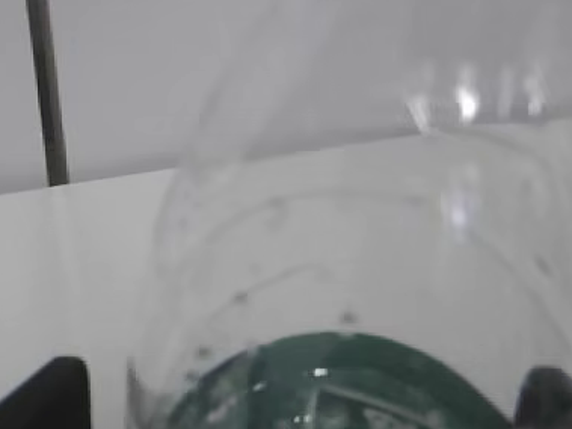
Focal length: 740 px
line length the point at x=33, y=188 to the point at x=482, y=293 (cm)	19
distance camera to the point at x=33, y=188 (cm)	32
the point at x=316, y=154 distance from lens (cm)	35
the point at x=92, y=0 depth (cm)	29
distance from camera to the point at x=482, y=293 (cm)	27
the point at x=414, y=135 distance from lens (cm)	37
